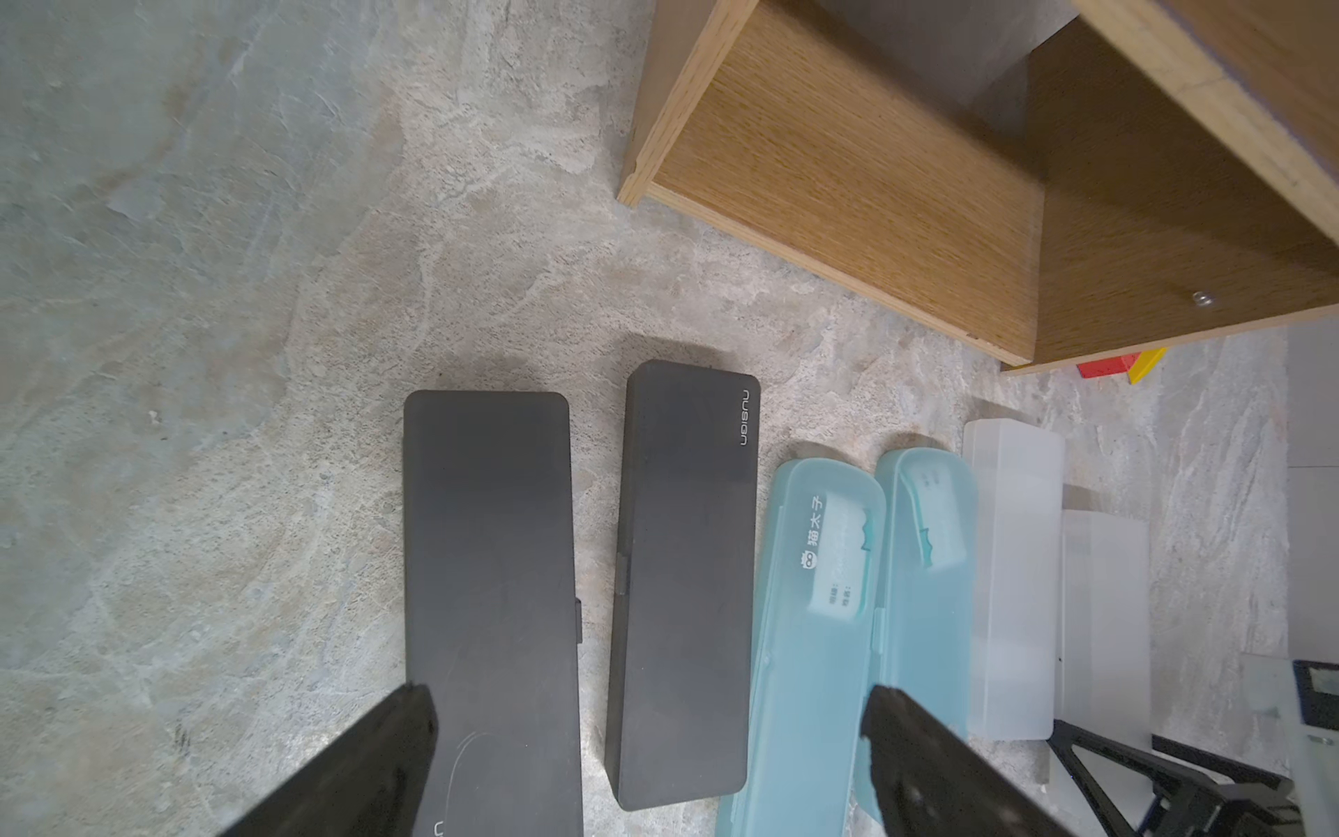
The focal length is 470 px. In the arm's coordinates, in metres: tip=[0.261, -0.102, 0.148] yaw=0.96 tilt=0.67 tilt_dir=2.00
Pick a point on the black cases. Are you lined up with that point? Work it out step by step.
Black cases: at (493, 580)
Where the gripper would land if lowered vertically: (553, 587)
Error right in the picture ≈ -0.025 m
Error up in the picture ≈ 0.004 m
Picture right, in the arm's axes = (cos(yaw), sin(yaw)) = (cos(0.96), sin(0.96)) = (0.574, 0.819)
Picture up, in the arm's axes = (-sin(yaw), cos(yaw)) = (-0.819, 0.574)
Move = error right × picture right + error up × picture up = -0.025 × (0.574, 0.819) + 0.004 × (-0.819, 0.574) = (-0.018, -0.018) m
New position = tip + move = (0.261, -0.102) + (-0.018, -0.018) = (0.243, -0.120) m
Distance to move = √((-0.018)² + (-0.018)²) = 0.025 m
Lined up (within 0.02 m)? 0.025 ≥ 0.02, so no
